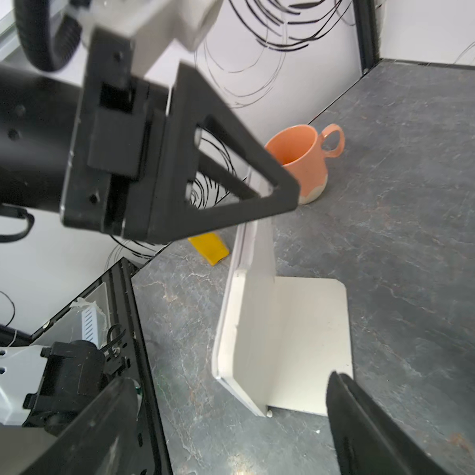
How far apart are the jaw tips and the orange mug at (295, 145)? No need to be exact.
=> 16 in
